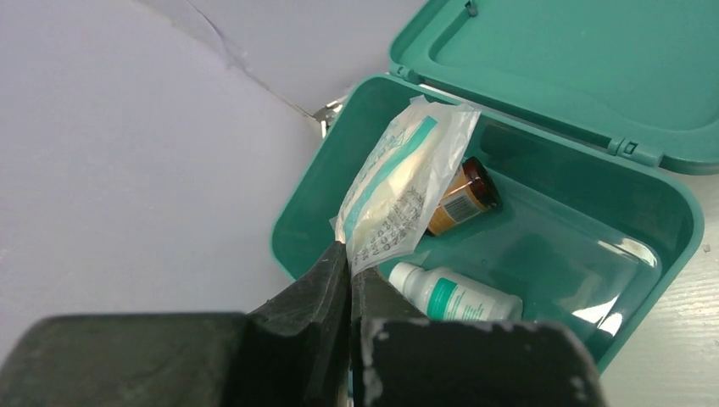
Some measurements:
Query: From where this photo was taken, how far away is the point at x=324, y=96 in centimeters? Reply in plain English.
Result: Close to 47.7 cm.
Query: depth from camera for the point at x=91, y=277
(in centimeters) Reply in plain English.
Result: 24.6 cm, roughly.
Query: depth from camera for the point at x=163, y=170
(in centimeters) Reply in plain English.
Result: 31.0 cm or so.
